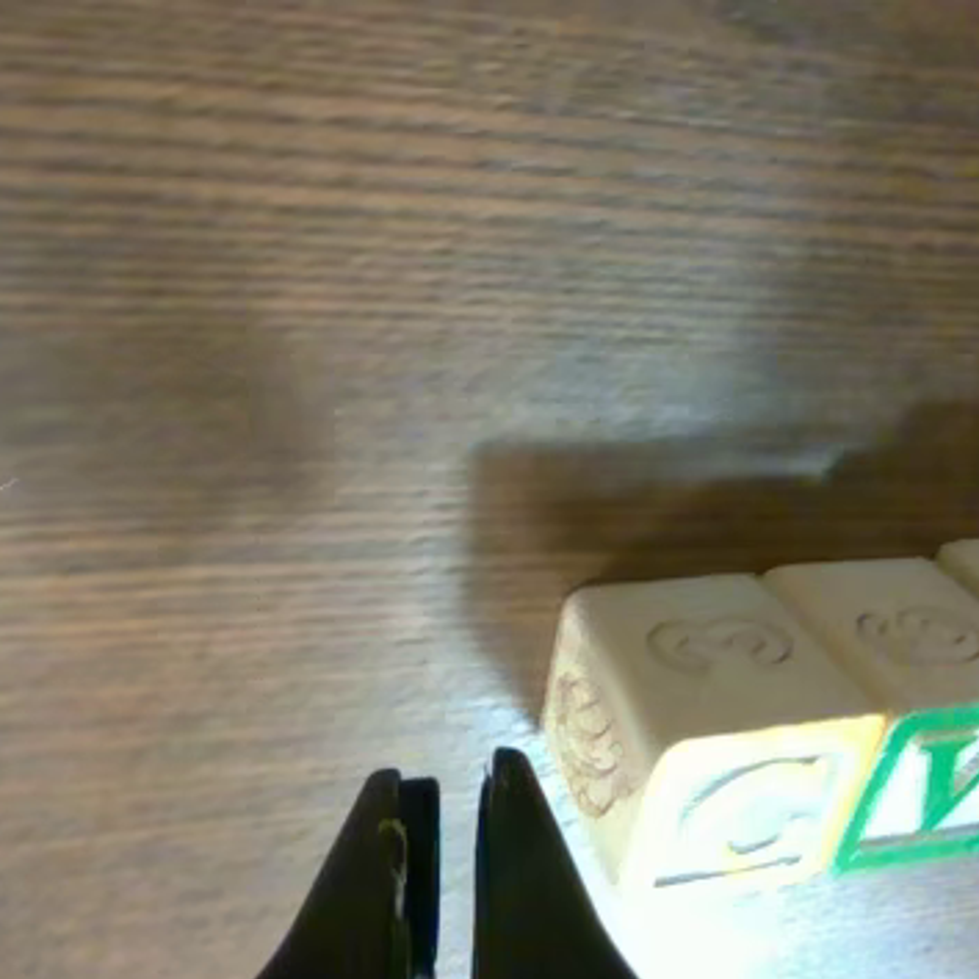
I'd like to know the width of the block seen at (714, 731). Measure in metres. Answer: Somewhere near 0.043 m.
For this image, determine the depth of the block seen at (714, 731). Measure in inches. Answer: The block seen at (714, 731) sits about 4.0 in away.
